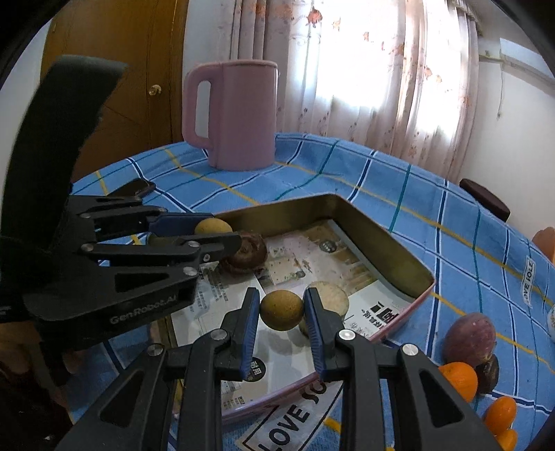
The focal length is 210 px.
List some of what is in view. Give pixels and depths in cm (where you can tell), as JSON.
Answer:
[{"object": "tray", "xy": [382, 256], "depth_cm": 18.9}, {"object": "purple fruit", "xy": [469, 338]}, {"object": "dark fruit", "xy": [488, 375]}]

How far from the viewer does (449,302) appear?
0.165 metres

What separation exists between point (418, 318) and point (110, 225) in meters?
0.258

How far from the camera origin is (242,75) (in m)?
0.275

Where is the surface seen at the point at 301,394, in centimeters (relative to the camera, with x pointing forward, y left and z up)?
(11.0, -1.4, -10.1)

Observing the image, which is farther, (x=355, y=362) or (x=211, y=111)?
(x=211, y=111)

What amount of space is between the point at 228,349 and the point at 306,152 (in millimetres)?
410

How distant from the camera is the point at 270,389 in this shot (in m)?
0.111

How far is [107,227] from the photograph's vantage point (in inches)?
4.19

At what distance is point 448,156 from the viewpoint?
4.651 feet

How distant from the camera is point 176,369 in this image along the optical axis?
0.200 feet

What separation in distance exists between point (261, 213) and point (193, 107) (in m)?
0.253

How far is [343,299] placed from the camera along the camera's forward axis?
13.7cm

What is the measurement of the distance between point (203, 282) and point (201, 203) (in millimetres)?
134

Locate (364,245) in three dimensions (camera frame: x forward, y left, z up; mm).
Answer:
(209, -88, -7)

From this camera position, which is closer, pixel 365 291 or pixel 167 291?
pixel 167 291

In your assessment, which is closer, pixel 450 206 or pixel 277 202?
pixel 277 202

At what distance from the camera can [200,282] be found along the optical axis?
0.569 ft
